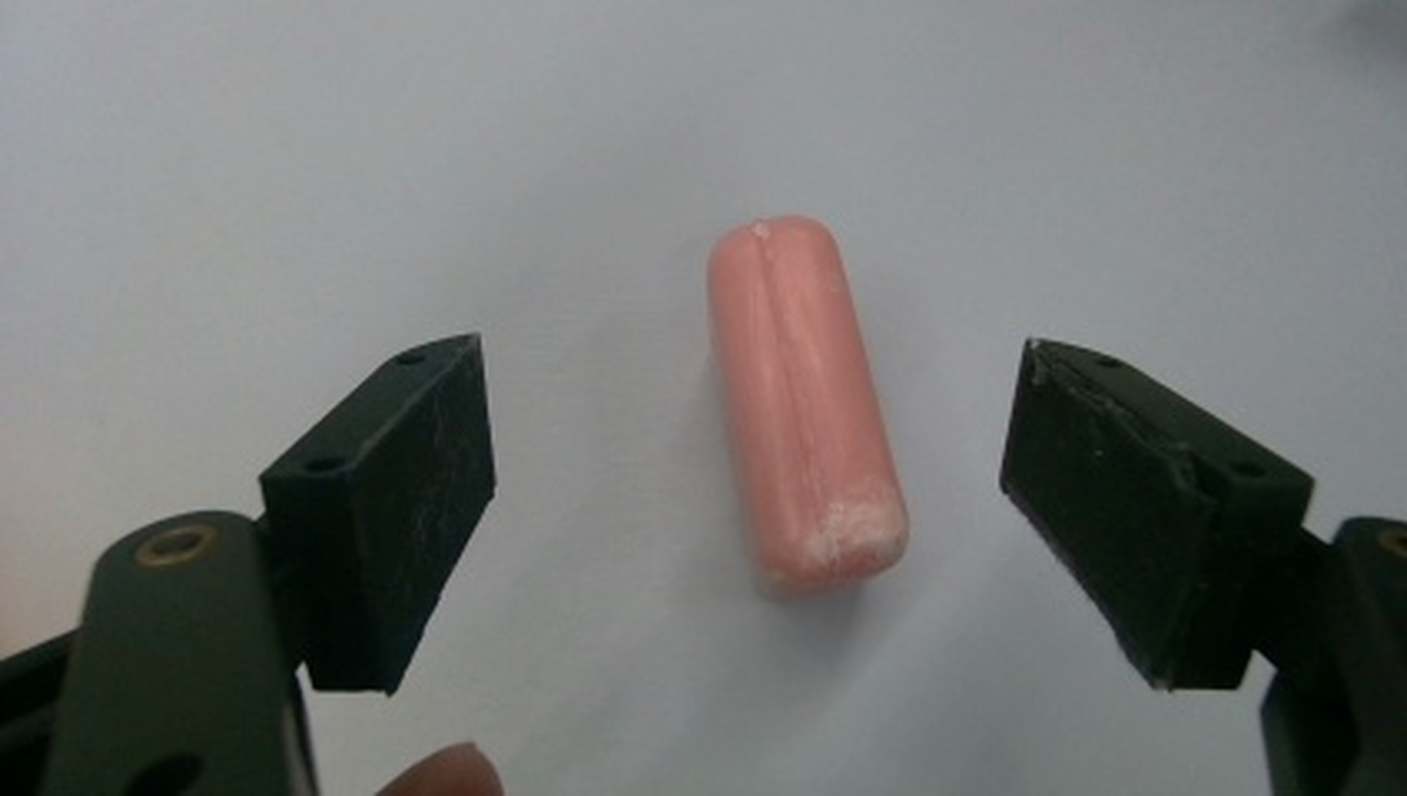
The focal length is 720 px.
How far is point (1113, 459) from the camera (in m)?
0.083
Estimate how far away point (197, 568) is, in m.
0.066
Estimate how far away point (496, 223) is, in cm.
22.2
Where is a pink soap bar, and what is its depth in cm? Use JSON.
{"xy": [827, 519], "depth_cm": 13.2}
